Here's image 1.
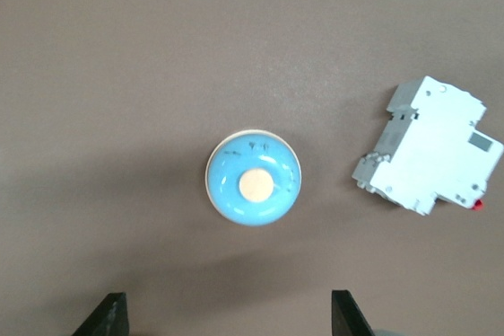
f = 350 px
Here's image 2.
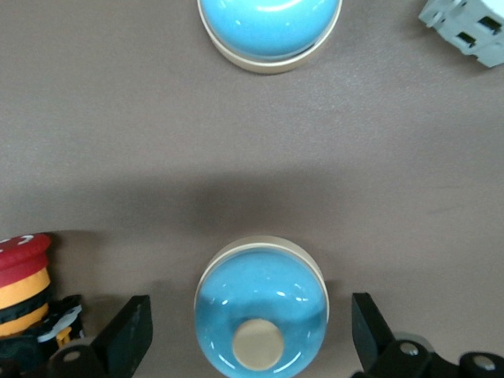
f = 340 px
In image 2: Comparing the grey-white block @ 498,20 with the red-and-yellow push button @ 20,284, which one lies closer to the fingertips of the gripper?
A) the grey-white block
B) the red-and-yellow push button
B) the red-and-yellow push button
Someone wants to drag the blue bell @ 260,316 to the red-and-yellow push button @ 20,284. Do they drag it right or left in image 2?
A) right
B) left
B) left
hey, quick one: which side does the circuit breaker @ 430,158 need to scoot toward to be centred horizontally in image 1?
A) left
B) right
A) left
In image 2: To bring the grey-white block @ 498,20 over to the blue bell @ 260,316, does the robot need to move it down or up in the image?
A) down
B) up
A) down
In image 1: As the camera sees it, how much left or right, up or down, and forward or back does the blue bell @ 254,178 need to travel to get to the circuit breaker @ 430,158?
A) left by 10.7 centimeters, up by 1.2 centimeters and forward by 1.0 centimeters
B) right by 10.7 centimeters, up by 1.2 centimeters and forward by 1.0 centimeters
B) right by 10.7 centimeters, up by 1.2 centimeters and forward by 1.0 centimeters
